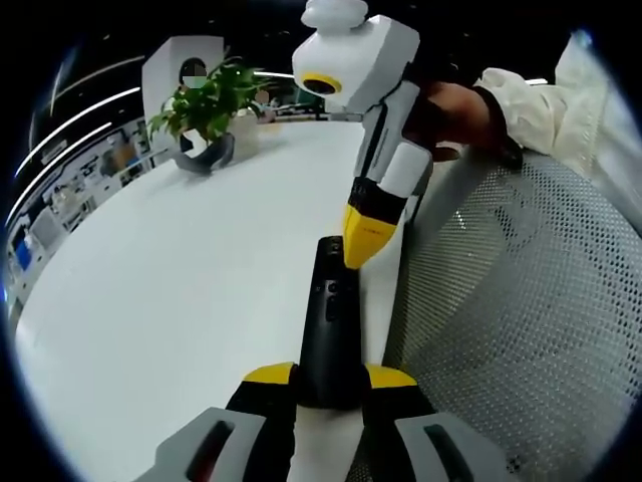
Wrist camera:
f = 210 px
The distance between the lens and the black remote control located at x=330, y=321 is 130 mm.
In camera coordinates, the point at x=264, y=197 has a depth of 305 mm.
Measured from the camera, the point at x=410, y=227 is 226 mm away.
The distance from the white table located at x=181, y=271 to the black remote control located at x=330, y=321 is 174 mm.
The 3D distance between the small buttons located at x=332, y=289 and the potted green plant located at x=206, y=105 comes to 571 mm.
